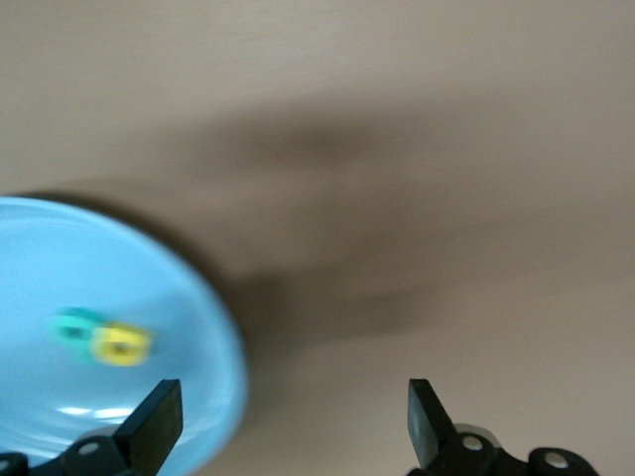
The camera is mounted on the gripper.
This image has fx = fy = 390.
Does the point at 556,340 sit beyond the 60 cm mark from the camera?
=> No.
